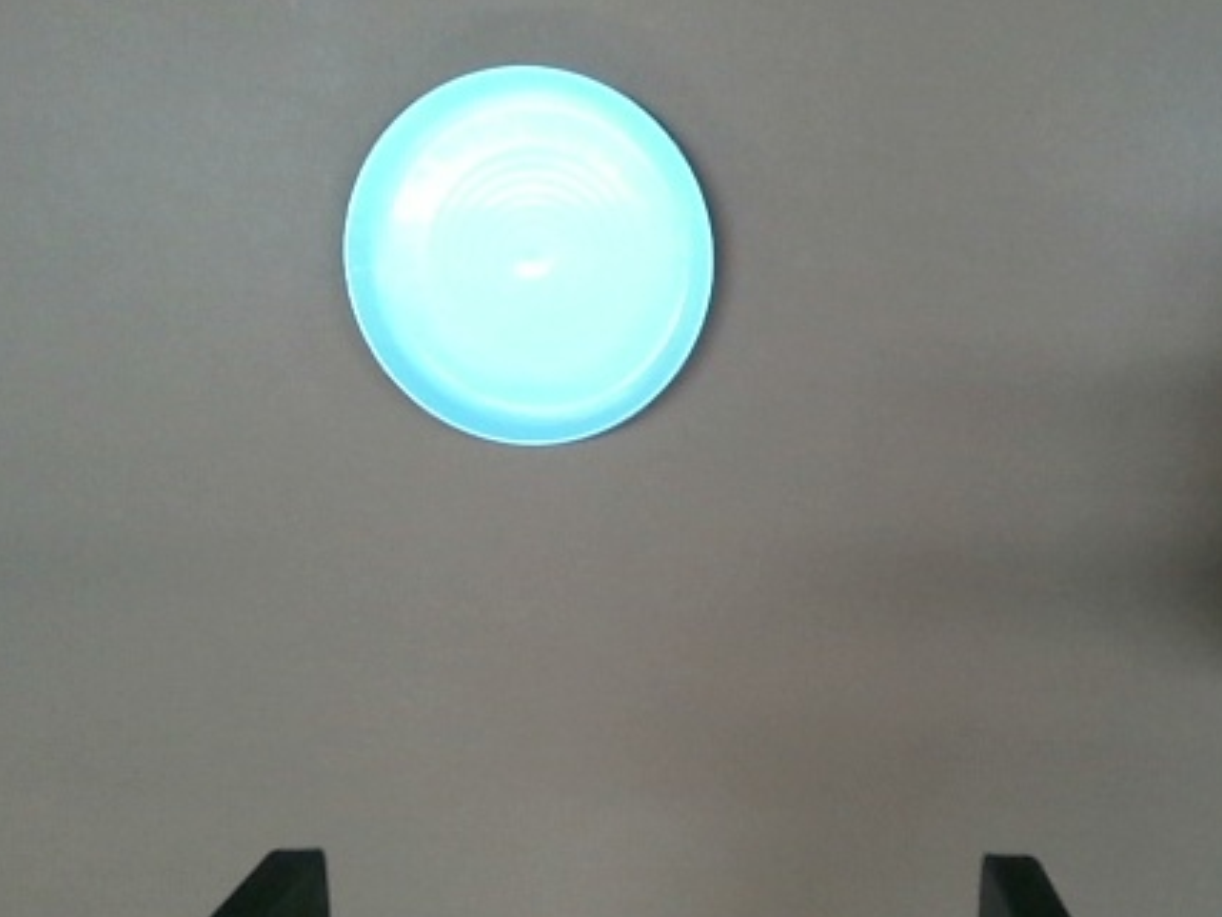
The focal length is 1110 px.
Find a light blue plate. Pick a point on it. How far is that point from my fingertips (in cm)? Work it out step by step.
Where the fingertips would meet: at (653, 916), depth ≈ 16.4 cm
Light blue plate: at (532, 258), depth ≈ 56.0 cm
Ahead = object depth − fingertip depth = 56.0 − 16.4 = 39.6 cm
Right of the fingertips ≈ -8.6 cm
Down from the fingertips ≈ -18.3 cm
Straight-line distance = √(ahead² + right² + down²) = √(39.6² + (-8.6)² + (-18.3)²) = 44.5 cm
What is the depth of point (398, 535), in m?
0.600
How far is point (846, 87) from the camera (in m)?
0.545
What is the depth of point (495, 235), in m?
0.558
